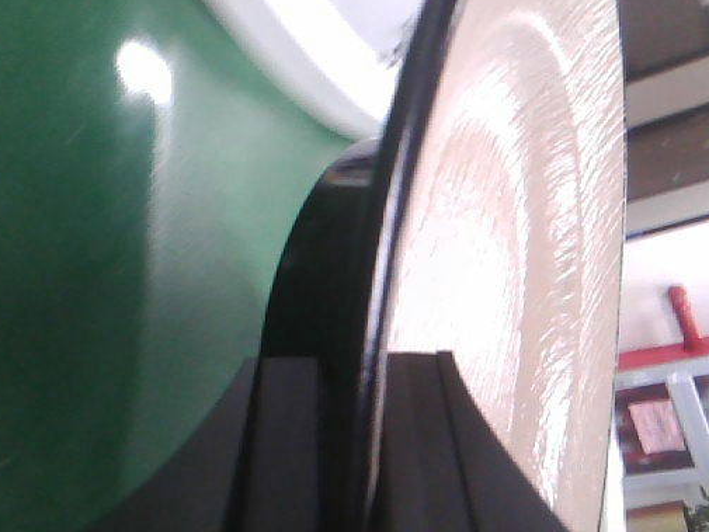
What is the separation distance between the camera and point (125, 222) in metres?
0.27

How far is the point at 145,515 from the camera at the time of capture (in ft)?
0.24

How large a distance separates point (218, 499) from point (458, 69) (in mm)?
117

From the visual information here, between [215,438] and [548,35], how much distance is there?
14.9cm

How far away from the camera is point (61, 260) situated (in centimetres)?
24.0

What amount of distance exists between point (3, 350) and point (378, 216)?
0.17m

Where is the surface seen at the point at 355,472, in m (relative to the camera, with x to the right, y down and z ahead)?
(0.000, 0.026, 0.087)

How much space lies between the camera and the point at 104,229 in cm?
25.8

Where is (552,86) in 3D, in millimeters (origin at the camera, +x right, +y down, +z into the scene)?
(59, -54, 206)

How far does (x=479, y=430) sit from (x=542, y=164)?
14.8 cm

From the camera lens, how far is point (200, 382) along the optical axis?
292 millimetres

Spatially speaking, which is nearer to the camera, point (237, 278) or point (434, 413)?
point (434, 413)

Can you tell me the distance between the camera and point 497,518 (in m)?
0.08

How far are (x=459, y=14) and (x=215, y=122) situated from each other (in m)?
0.23

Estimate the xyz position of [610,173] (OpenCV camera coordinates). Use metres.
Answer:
(0.095, -0.034, 0.257)

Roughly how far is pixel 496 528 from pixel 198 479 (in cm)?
3.3

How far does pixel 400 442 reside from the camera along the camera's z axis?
8.9 cm

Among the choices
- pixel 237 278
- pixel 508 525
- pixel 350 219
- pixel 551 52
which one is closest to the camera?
pixel 508 525

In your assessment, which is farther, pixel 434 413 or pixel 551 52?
pixel 551 52

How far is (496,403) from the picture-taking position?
22.9 cm

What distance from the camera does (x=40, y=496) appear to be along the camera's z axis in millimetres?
217

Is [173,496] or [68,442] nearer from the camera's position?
[173,496]

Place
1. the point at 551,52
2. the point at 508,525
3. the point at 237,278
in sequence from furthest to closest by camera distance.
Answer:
1. the point at 237,278
2. the point at 551,52
3. the point at 508,525
